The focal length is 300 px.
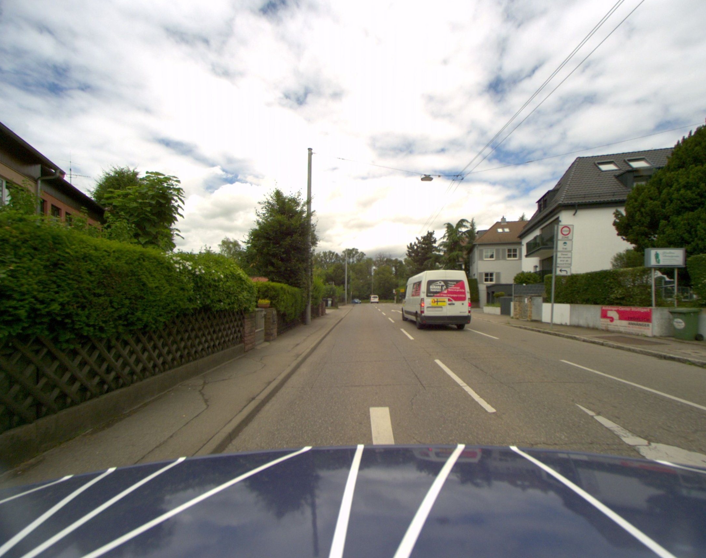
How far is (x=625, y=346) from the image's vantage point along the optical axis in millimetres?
7933

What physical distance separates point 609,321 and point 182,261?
13.6 m

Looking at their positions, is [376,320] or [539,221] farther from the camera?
[539,221]

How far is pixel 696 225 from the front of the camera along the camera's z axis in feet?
30.0

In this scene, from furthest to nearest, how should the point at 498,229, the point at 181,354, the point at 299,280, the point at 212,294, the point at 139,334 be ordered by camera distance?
the point at 498,229 → the point at 299,280 → the point at 212,294 → the point at 181,354 → the point at 139,334

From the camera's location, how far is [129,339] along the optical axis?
11.7ft

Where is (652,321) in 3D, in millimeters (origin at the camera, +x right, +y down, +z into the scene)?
(9414, 1345, 9013)

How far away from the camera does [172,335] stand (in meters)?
4.59

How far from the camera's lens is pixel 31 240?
2.77m

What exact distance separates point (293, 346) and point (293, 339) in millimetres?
1140

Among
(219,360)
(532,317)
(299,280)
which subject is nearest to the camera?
(219,360)

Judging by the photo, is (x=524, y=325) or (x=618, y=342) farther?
(x=524, y=325)

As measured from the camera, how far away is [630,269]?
9.95m

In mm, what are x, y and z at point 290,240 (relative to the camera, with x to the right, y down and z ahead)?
(-2474, -1500, 11967)

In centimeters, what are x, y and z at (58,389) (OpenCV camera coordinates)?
(-284, 107, 291)

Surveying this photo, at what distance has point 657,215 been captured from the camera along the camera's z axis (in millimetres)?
10538

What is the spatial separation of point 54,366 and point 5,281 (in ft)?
2.83

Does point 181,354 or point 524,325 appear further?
point 524,325

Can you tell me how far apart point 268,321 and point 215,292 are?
3993mm

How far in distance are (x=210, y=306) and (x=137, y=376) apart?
165 centimetres

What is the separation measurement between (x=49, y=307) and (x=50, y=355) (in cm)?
44

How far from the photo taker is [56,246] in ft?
10.4

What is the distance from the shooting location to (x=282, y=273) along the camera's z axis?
11.8 meters
